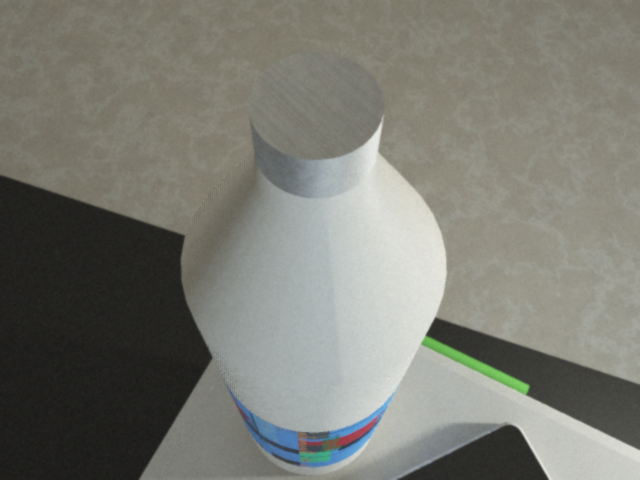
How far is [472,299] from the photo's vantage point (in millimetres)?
1542

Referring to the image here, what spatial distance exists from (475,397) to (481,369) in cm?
9.7

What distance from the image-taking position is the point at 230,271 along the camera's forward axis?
0.574 feet

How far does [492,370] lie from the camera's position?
20.15 inches

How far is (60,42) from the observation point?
6.232 ft

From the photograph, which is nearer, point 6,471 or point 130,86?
point 6,471

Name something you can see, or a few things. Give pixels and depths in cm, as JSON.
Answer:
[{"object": "bottle", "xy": [313, 266], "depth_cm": 16.1}]

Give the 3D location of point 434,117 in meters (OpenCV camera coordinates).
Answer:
(0.329, -0.352, 1.792)

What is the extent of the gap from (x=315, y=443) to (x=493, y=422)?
0.177 metres

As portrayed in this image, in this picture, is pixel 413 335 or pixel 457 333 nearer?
pixel 413 335

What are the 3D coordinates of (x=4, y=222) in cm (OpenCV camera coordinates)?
(-43.4, -2.4, 85.8)

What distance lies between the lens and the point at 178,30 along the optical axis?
1.929 metres

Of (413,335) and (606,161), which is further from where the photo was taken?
(606,161)

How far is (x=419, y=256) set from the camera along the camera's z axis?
184 millimetres

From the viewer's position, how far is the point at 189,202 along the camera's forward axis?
5.426ft

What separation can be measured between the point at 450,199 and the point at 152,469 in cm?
137.8

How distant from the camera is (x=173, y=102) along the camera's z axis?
180.3 cm

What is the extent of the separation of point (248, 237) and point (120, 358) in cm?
66.8
